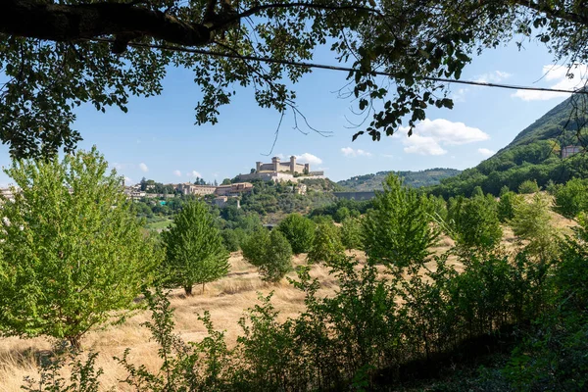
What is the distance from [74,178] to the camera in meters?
9.05

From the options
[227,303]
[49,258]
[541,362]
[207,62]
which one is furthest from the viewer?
[227,303]

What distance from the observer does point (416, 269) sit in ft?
14.7

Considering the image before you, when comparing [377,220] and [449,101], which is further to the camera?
[377,220]

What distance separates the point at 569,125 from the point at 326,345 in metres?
4.13

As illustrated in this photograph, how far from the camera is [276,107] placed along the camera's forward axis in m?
4.68

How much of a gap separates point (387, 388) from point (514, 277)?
247 cm

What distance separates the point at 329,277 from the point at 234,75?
784 inches

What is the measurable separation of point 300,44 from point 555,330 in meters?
4.81

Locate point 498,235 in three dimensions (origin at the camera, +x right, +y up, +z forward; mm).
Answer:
(14414, -2800, 22188)

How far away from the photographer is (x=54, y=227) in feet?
26.1

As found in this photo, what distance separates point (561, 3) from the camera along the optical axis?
3418 millimetres

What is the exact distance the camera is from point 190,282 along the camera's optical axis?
1884 cm

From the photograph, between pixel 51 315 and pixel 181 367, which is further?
pixel 51 315

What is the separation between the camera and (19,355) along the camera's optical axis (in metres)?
9.07

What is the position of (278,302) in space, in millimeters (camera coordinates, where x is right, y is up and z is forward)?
(-766, -5359, 15852)

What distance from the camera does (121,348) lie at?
9.66 m

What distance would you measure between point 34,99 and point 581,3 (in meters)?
6.29

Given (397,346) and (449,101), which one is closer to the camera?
(449,101)

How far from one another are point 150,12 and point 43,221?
7790 mm

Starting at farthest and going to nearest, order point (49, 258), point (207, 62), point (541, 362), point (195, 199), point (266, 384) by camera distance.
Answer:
point (195, 199) → point (49, 258) → point (207, 62) → point (266, 384) → point (541, 362)

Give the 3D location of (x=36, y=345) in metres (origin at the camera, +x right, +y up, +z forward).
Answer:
(-8.50, -4.94, 10.39)

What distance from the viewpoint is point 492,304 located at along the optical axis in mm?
4387
